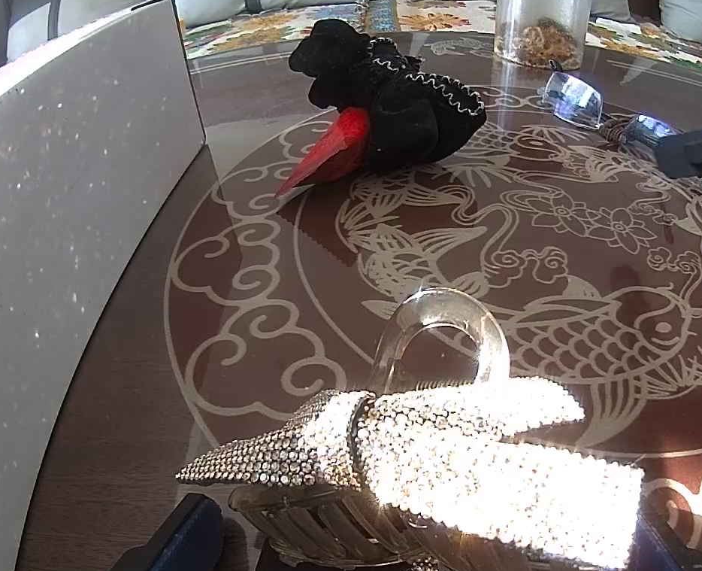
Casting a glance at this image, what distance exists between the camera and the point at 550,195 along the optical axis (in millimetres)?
198

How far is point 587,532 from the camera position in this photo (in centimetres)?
6.4

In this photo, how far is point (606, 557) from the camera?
6.1 centimetres

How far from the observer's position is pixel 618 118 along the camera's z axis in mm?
269

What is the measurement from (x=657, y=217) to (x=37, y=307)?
25.7 centimetres

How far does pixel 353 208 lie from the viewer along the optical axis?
20.1 cm

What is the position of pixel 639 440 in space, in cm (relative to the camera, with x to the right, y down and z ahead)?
(8.3, 4.2, 10.9)

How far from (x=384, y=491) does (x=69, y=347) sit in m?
0.134

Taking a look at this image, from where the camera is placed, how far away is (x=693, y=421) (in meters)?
0.110

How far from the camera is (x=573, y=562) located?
0.206ft

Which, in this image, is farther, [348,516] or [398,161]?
[398,161]

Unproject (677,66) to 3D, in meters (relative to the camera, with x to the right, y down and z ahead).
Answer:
(0.365, -0.283, 0.405)

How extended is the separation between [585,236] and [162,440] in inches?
6.93

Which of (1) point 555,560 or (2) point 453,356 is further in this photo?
(2) point 453,356

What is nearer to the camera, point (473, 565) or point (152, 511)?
point (473, 565)

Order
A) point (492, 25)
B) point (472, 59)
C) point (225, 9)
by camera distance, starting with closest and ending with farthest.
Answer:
point (472, 59) → point (492, 25) → point (225, 9)

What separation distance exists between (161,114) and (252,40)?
2.202ft

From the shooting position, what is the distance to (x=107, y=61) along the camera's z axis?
16.1cm

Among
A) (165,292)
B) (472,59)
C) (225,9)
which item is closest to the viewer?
(165,292)

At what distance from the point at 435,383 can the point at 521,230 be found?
0.084m

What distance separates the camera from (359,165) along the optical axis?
207 millimetres

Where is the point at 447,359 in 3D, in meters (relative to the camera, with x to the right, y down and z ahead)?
(0.029, 0.023, 0.138)

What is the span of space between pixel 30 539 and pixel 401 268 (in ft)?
0.530
